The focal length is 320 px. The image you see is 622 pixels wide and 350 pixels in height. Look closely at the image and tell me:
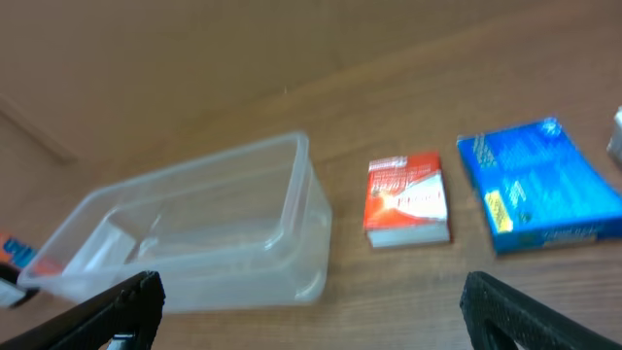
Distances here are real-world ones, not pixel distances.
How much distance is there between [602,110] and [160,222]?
50.9cm

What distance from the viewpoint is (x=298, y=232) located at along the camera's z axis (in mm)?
235

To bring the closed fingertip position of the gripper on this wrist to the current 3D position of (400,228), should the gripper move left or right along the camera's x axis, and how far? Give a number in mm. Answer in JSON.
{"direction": "right", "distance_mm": 78}

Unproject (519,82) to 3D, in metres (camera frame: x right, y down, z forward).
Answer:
(0.252, -0.109, 0.372)

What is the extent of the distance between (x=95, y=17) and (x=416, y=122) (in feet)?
2.094

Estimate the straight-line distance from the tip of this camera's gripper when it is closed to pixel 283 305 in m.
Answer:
0.211

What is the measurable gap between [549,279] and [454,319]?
70 millimetres

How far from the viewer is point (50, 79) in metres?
0.732

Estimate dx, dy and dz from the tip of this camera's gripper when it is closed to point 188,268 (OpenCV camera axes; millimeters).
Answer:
(-92, 39, 148)

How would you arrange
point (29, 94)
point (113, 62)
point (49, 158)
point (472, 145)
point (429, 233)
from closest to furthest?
point (429, 233), point (472, 145), point (113, 62), point (29, 94), point (49, 158)

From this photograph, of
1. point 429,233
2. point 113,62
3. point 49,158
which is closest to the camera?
point 429,233

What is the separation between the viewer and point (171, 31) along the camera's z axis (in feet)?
1.991

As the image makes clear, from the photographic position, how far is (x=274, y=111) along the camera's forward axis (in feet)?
1.930

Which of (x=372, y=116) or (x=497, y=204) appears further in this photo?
(x=372, y=116)

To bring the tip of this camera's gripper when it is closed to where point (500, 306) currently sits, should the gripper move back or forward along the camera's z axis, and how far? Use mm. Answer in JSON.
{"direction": "back", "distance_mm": 20}

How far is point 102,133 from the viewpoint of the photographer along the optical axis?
831mm

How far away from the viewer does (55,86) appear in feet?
2.439

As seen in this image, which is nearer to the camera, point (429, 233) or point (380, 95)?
point (429, 233)

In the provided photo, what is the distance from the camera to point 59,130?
0.848 meters

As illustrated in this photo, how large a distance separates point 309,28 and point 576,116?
16.61 inches

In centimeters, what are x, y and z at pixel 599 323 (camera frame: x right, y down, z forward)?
(17.6, 9.0, 18.9)

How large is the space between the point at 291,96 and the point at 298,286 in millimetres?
425

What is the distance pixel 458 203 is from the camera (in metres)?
0.289

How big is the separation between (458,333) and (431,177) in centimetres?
12.8

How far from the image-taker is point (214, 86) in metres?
0.678

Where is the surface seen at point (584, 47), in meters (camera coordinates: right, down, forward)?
(0.329, -0.151, 0.372)

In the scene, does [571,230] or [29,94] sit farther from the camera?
[29,94]
